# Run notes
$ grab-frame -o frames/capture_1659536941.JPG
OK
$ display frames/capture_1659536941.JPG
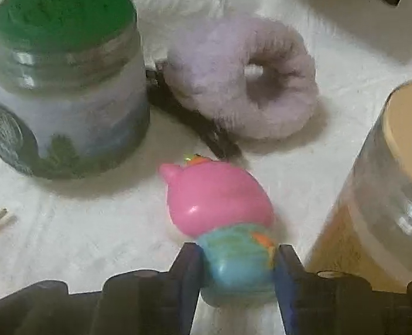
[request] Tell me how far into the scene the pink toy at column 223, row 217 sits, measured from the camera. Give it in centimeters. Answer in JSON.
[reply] {"answer_cm": 15.0}
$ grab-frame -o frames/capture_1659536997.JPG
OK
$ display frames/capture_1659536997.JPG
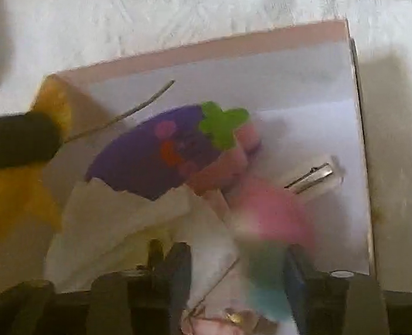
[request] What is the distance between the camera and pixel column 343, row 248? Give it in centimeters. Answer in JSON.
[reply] {"answer_cm": 21.9}
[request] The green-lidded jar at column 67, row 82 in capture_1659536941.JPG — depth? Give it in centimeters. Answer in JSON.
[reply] {"answer_cm": 17.3}
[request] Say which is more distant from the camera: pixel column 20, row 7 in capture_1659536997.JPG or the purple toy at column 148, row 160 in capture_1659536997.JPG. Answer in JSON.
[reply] {"answer": "pixel column 20, row 7 in capture_1659536997.JPG"}
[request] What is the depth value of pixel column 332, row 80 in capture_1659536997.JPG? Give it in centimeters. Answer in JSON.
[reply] {"answer_cm": 25.5}
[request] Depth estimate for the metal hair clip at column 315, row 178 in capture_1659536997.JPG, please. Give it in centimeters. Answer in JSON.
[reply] {"answer_cm": 24.8}
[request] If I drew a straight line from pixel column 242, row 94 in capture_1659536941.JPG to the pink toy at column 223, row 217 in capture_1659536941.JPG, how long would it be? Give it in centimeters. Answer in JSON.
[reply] {"answer_cm": 9.4}
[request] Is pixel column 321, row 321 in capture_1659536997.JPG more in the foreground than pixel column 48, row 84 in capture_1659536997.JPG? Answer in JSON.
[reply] {"answer": true}
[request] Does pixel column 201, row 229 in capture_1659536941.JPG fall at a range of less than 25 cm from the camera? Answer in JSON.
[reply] {"answer": true}
